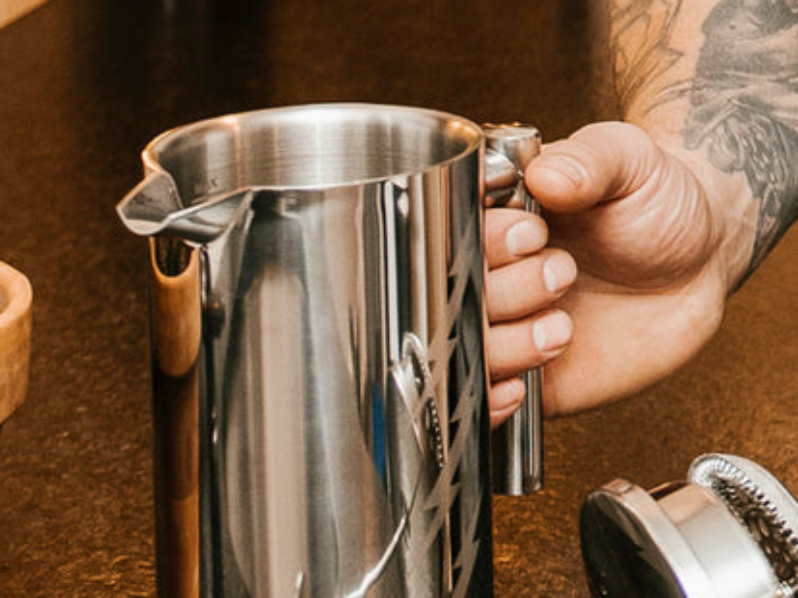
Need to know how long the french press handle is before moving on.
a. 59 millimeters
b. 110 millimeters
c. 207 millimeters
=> b
